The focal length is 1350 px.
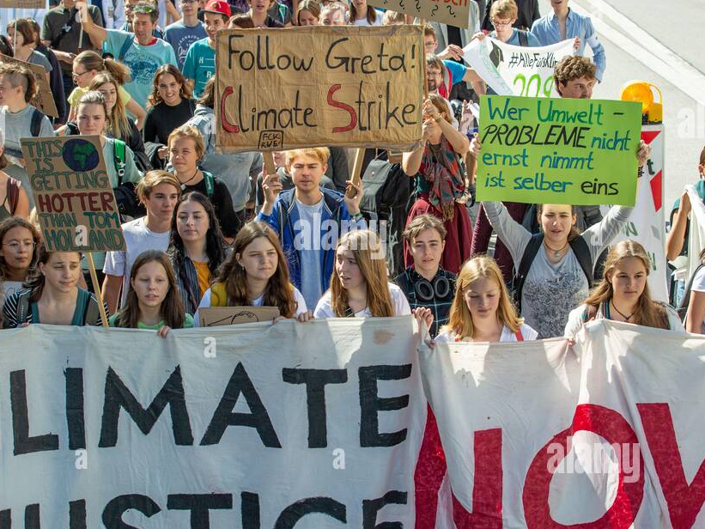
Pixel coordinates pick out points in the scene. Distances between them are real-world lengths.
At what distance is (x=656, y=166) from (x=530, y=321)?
2368mm

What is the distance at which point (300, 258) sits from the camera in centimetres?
725

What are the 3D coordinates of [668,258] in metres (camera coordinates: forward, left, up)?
(8.28, -1.93, 0.03)

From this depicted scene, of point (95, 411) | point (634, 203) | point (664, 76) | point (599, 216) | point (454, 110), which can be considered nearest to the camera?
point (95, 411)

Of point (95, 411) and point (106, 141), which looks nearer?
point (95, 411)

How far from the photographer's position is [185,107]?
9.24m

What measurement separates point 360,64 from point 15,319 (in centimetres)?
211

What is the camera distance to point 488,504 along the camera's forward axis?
5454 millimetres

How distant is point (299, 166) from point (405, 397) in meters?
2.02

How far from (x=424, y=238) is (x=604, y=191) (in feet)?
2.94

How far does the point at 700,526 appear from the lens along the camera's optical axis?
17.7 ft

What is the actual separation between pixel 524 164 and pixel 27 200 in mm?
2920

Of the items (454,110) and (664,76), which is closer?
(454,110)

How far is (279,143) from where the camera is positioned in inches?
269

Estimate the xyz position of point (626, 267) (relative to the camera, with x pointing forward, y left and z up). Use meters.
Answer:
(5.92, -1.20, -0.01)

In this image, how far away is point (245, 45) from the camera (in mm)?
6826

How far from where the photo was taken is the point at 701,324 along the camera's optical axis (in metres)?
6.74

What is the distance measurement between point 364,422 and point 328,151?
2.71 metres

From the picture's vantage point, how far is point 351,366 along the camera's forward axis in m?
5.64

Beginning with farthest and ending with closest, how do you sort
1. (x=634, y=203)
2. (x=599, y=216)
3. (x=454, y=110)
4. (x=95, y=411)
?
(x=454, y=110), (x=599, y=216), (x=634, y=203), (x=95, y=411)

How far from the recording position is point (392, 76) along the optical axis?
6.82 metres

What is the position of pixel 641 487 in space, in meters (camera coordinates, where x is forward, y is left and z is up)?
(5.44, -1.16, -0.90)
